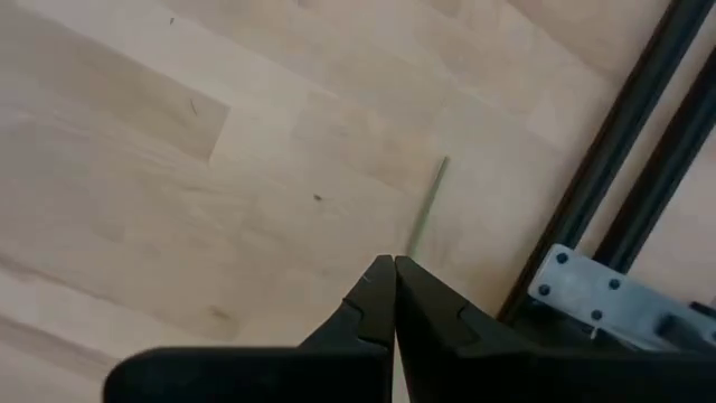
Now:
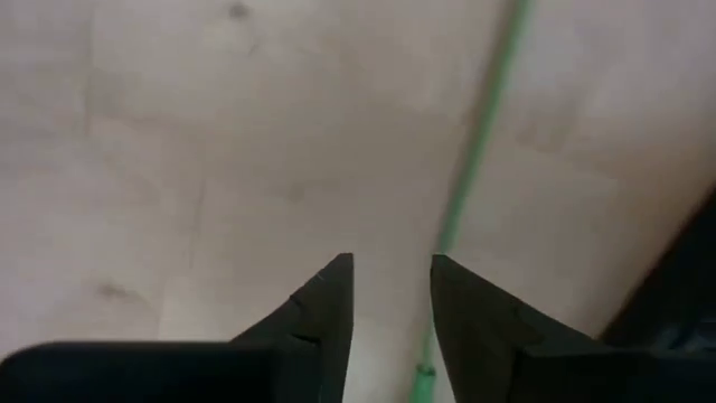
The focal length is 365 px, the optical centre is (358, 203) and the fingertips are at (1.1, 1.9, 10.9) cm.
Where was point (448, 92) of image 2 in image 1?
[400, 226]
